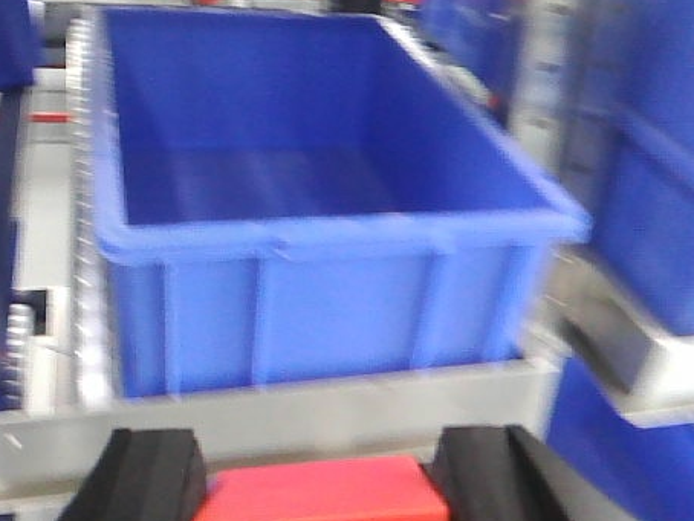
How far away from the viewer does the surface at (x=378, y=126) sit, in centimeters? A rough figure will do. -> Approximately 97 centimeters.
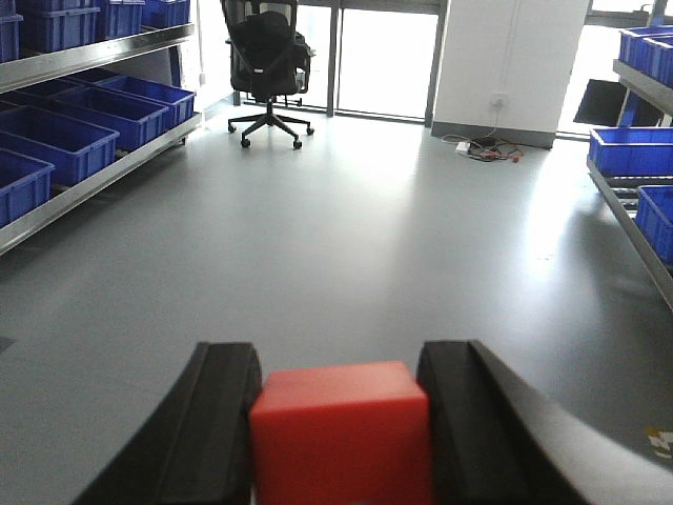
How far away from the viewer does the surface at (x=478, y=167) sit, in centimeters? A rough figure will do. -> Approximately 343 centimeters.
